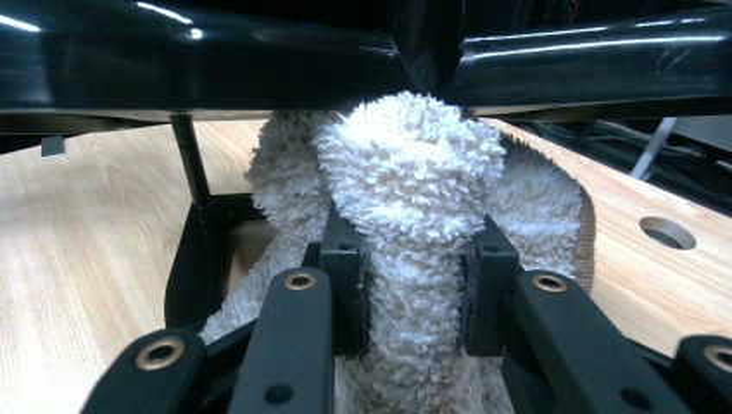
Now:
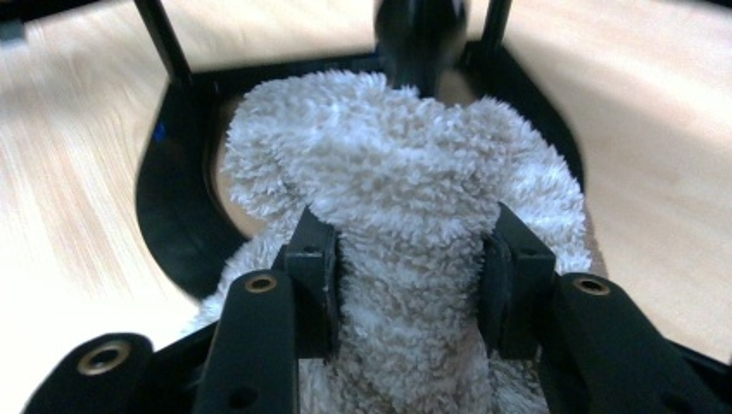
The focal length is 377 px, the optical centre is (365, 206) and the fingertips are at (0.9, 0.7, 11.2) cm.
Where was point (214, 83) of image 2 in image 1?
[229, 212]
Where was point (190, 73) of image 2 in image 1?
[210, 196]
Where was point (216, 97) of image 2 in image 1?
[229, 223]
